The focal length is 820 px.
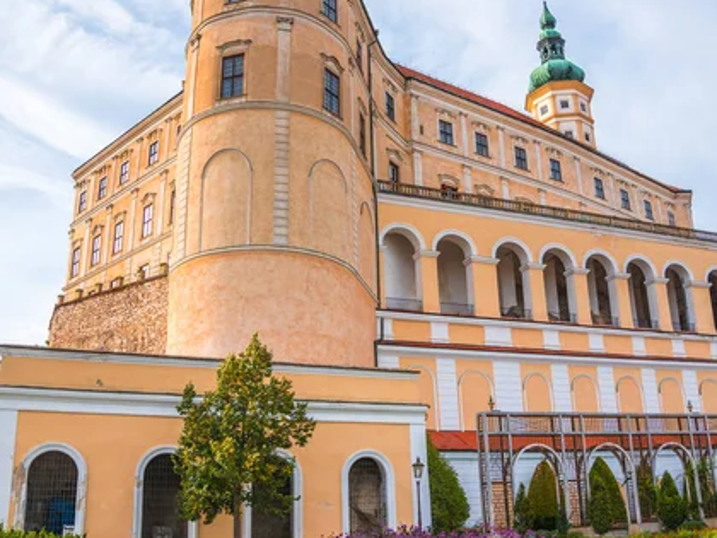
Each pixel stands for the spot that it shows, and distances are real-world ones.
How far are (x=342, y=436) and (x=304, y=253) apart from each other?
265 inches

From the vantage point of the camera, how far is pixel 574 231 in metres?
38.5

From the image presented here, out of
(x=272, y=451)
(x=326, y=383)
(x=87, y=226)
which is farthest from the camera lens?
(x=87, y=226)

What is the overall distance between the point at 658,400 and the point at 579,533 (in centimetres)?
1331

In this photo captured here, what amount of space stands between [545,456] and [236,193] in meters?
13.5

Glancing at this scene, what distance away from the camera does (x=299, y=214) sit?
28092 mm

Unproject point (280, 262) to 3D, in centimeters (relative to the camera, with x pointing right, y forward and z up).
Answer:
(-254, 2717, 23)

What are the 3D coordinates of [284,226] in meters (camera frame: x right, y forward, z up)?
(-2.48, 27.69, 1.44)

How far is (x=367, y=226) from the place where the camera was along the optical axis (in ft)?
108

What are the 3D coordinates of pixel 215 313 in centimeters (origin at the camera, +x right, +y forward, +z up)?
(-460, 2692, -143)

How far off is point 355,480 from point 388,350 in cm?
817

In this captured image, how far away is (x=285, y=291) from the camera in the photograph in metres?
26.9

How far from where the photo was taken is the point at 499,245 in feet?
118

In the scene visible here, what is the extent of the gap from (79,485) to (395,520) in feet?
27.7

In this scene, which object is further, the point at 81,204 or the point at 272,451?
the point at 81,204

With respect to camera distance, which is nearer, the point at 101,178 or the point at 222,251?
the point at 222,251

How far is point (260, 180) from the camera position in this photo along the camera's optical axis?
2818 centimetres

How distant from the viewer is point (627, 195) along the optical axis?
192 ft

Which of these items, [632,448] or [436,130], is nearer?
[632,448]

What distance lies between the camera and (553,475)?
85.3 ft

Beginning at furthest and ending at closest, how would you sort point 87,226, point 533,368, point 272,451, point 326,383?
1. point 87,226
2. point 533,368
3. point 326,383
4. point 272,451

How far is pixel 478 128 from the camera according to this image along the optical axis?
4893 centimetres

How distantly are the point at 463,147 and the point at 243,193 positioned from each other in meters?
22.2
